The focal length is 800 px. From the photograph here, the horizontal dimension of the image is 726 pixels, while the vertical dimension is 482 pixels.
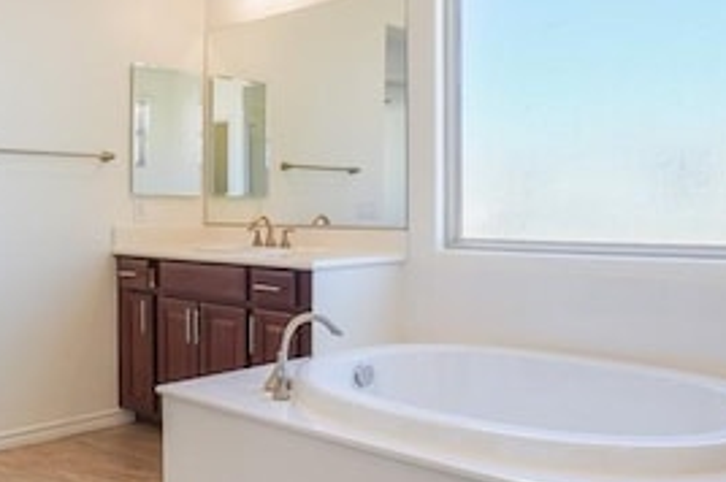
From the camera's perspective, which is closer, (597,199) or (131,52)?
(597,199)

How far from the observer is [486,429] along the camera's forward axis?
1804mm

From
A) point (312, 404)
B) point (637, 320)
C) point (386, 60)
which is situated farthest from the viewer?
point (386, 60)

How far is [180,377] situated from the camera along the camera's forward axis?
11.3 ft

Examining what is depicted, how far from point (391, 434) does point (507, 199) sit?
135cm

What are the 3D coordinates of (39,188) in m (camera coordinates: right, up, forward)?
(-1.42, 0.24, 3.51)

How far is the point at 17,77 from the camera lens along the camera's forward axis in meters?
3.41

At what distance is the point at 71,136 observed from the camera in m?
3.61

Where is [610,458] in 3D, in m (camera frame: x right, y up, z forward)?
(0.51, -0.44, 1.66)

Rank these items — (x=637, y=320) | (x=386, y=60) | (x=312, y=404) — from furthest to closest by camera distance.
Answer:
(x=386, y=60), (x=637, y=320), (x=312, y=404)

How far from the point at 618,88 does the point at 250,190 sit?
75.6 inches

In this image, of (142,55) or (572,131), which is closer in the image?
(572,131)

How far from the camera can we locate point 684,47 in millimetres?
2547

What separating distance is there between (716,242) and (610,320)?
1.36ft

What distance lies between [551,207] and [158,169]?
79.5 inches

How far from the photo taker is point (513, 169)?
3.02 m

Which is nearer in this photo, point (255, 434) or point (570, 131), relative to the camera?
point (255, 434)

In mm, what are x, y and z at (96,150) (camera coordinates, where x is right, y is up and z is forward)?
(-1238, 431, 3698)

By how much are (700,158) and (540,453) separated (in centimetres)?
130

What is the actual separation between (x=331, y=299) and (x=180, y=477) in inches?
33.2

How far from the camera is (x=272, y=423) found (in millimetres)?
2141

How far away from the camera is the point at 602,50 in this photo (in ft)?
9.03

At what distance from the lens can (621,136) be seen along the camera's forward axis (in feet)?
8.93
